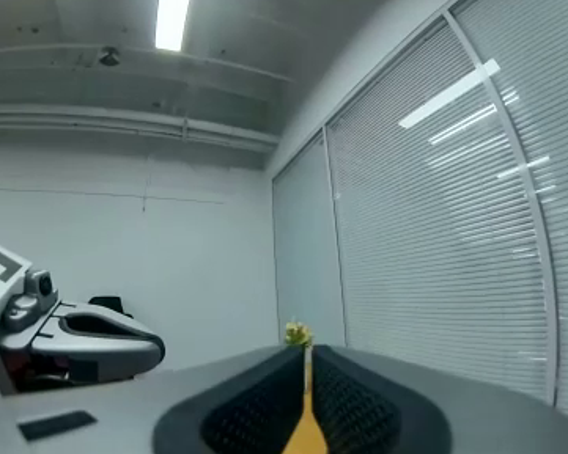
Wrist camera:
Q: Measure how much further back point column 213, row 253 is relative to point column 357, row 123. Give it in feet. Leave out the unit.
A: 3.1
Q: Depth-wise, point column 170, row 286 or point column 284, row 87: which comes first?
A: point column 170, row 286
Q: Which of these is closer to the viewer: point column 422, row 201 or point column 150, row 230?
A: point column 422, row 201
Q: what is distance of point column 260, row 266 to the camera
Give it in feet. Leave out the unit.
A: 8.0
